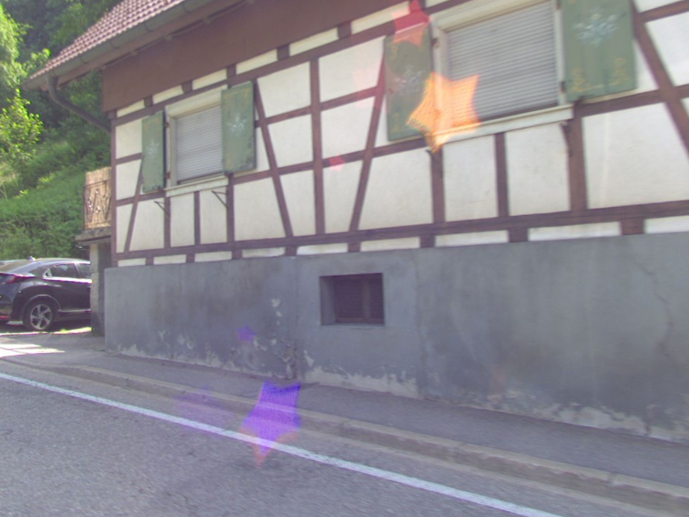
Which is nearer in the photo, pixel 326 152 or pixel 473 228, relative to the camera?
pixel 473 228

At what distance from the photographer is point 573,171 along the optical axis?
5.20 meters

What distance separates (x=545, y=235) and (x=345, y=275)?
2.00 metres

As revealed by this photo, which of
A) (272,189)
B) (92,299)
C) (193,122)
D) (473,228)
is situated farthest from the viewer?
(92,299)

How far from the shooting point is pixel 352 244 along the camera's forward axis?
21.0ft

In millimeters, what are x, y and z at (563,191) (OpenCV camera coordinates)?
(1757, -531, 5246)

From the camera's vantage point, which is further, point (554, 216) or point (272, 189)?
point (272, 189)

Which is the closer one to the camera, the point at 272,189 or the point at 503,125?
the point at 503,125

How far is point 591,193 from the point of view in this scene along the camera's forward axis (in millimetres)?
5112

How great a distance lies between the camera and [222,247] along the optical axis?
757cm

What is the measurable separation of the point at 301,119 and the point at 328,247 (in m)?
1.41

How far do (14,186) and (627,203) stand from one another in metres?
40.4

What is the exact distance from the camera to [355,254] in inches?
251

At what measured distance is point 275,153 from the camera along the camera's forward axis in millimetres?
7073

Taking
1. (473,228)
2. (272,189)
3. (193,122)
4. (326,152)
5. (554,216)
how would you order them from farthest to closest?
(193,122) → (272,189) → (326,152) → (473,228) → (554,216)

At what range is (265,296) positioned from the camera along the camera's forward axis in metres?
6.98

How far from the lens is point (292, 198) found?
22.7 feet

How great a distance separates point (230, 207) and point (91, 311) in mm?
6601

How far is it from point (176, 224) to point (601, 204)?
203 inches

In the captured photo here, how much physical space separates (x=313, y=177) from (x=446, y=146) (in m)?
1.56

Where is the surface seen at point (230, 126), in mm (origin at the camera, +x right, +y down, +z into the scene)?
(-1375, -1542, 7394)

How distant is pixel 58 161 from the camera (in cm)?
3561

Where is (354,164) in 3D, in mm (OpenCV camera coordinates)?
(93, -939, 6442)
